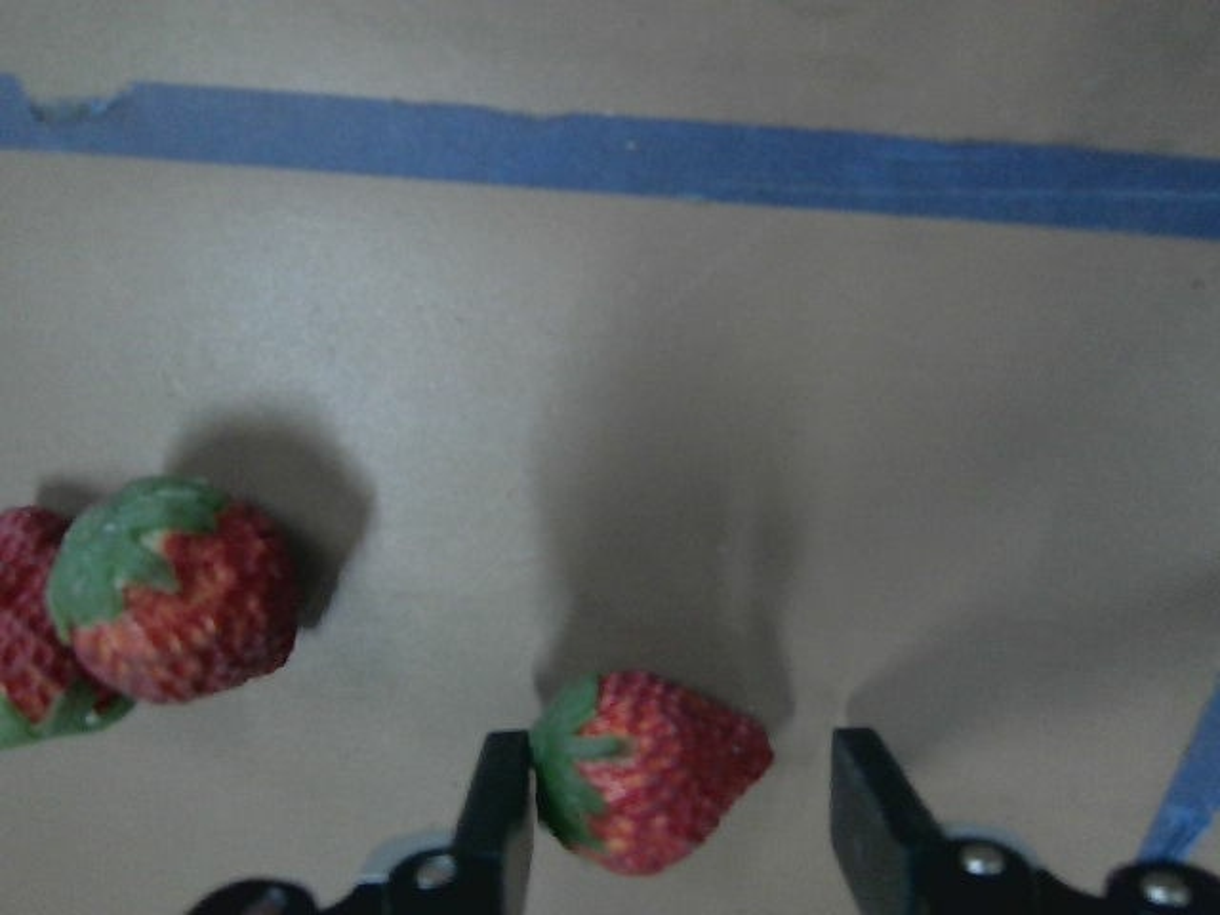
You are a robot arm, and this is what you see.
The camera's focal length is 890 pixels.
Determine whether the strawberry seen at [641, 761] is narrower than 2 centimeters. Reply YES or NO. NO
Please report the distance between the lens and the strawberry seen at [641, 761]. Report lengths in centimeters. 13 centimeters
